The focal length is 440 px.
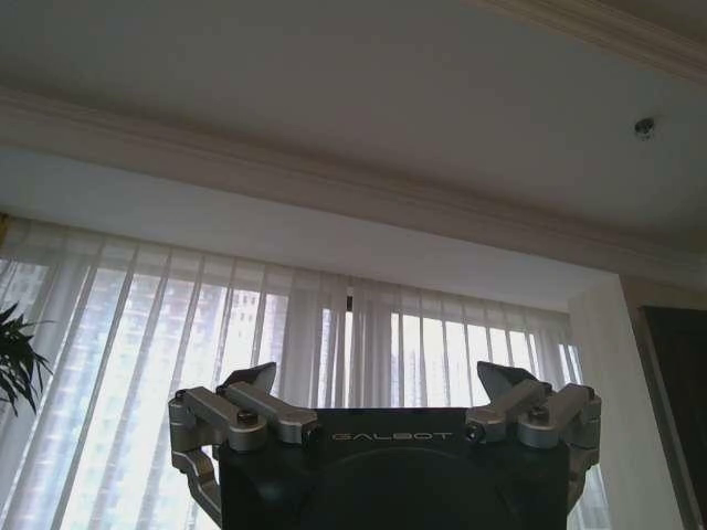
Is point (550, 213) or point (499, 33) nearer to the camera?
point (499, 33)

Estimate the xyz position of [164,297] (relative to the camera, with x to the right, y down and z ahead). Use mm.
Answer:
(-1084, 165, 2470)

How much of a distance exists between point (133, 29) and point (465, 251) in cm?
173.1

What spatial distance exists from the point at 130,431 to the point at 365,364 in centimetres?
132.0

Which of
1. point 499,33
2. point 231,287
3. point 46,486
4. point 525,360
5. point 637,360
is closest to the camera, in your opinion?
point 499,33

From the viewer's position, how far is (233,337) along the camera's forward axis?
2.50 m

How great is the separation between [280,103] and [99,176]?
32.68 inches

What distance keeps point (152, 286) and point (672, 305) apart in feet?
9.69

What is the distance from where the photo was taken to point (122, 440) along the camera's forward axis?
2.12 meters

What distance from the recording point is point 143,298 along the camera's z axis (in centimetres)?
243.2

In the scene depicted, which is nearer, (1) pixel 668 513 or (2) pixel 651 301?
(1) pixel 668 513

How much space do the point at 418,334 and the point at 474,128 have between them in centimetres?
149.8

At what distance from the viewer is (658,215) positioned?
2348 mm

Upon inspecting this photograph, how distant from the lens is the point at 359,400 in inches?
101.42

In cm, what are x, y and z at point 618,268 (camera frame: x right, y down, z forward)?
(148.9, 0.3, 246.3)

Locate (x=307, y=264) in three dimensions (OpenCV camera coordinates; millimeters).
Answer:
(-282, -25, 2596)

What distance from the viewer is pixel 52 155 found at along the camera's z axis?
1.72m

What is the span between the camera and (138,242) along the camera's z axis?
2550mm

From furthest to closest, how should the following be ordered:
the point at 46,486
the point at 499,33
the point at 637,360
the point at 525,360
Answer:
the point at 525,360
the point at 637,360
the point at 46,486
the point at 499,33

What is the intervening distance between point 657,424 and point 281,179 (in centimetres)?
214.4

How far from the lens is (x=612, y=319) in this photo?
242.1cm

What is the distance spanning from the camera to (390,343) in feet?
9.30

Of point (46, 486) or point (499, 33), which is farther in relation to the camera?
point (46, 486)
